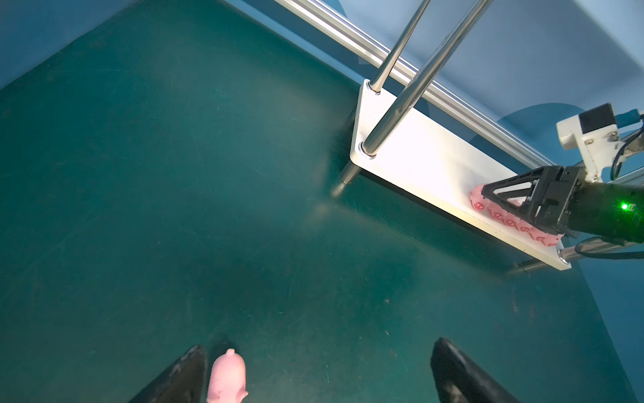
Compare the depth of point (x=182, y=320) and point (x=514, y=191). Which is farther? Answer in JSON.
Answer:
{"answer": "point (x=514, y=191)"}
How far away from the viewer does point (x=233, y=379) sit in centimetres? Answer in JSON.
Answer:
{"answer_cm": 19.4}
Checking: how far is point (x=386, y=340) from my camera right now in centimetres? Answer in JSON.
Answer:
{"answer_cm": 29.1}
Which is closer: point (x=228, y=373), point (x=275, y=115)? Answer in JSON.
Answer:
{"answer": "point (x=228, y=373)"}
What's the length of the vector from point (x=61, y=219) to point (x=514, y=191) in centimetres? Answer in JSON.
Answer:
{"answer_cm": 52.4}
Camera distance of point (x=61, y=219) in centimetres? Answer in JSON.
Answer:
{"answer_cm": 20.9}
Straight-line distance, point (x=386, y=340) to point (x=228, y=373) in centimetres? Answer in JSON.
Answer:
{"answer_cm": 19.3}
